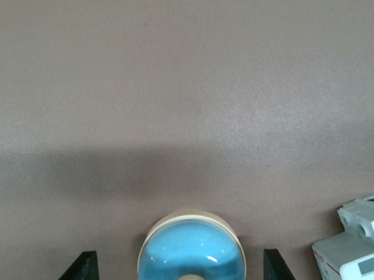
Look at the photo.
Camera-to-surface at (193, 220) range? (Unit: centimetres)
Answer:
15.8 cm
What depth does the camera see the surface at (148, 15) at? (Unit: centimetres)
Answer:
17.5 cm
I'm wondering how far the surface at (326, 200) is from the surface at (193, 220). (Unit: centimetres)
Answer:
8.4 cm
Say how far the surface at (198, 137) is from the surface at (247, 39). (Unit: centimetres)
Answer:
6.7 cm
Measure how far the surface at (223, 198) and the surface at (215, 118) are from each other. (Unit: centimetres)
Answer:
5.0 cm
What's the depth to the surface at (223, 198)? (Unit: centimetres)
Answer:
17.0 cm
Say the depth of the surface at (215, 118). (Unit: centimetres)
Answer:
17.2 cm
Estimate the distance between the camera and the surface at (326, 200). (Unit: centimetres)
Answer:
16.9 cm
